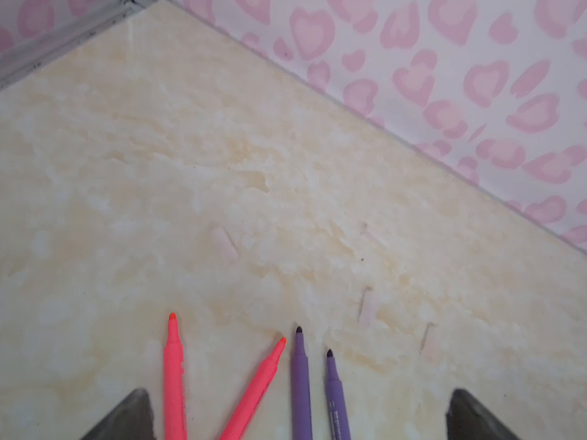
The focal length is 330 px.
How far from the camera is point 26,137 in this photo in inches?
12.84

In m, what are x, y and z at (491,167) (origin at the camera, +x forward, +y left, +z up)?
(0.563, -0.339, 0.084)

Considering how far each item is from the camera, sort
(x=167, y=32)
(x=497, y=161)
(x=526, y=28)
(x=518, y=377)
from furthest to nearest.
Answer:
(x=497, y=161) > (x=167, y=32) > (x=526, y=28) > (x=518, y=377)

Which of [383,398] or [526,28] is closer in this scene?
[383,398]

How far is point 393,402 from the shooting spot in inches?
12.46

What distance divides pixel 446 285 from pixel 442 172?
20.2cm

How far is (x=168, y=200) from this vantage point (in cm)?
34.4

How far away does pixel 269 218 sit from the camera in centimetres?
37.6

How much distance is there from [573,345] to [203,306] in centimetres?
49.0

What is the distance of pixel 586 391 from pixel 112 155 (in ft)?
2.03

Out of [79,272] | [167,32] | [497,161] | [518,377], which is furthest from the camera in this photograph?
[497,161]

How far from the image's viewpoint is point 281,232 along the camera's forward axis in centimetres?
37.2

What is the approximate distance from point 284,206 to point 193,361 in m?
0.18

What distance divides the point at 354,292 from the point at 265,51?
1.337 feet

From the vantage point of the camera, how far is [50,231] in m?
0.29

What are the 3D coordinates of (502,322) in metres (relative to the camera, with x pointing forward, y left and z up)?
(0.419, -0.266, -0.123)

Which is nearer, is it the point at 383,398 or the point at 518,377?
the point at 383,398

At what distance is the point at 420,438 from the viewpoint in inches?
12.12

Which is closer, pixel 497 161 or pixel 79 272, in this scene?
pixel 79 272

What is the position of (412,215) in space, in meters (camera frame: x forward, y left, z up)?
(0.465, -0.168, 0.006)

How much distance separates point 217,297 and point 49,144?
22.1 centimetres

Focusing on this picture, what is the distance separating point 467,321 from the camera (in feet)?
1.31

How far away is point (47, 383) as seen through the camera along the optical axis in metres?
0.24
